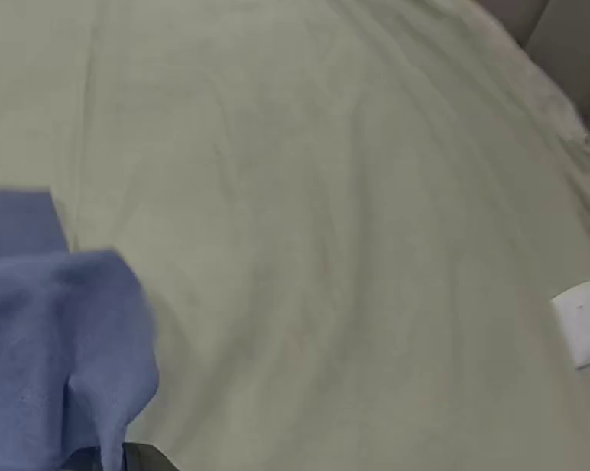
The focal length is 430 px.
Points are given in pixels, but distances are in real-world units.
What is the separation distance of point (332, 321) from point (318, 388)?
0.027 meters

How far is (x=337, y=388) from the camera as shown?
0.148 m

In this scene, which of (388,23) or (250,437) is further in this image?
(388,23)

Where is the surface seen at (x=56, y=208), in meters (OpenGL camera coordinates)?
(-0.085, 0.011, -0.140)

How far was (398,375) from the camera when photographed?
0.533ft

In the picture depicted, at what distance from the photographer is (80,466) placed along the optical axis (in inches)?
3.03

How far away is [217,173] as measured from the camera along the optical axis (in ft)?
0.594

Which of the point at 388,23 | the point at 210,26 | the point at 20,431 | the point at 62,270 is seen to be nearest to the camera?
the point at 20,431

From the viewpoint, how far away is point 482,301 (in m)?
0.208

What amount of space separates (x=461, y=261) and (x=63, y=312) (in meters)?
0.186

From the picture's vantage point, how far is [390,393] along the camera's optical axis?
157mm

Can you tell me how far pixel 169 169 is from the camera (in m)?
0.172

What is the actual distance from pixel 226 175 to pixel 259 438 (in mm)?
107

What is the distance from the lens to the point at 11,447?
8.7cm

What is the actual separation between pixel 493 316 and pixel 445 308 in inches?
1.37

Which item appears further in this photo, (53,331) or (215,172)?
(215,172)

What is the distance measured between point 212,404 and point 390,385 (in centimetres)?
7.0

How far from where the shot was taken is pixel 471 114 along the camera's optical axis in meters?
0.329

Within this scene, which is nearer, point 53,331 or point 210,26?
point 53,331

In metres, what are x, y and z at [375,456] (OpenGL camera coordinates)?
(0.033, -0.074, -0.140)

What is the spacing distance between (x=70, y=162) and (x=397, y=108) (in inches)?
8.18

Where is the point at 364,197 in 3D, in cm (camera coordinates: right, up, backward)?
(3.4, 1.8, -21.1)

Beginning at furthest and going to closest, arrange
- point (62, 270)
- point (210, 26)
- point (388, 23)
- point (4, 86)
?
point (388, 23)
point (210, 26)
point (4, 86)
point (62, 270)
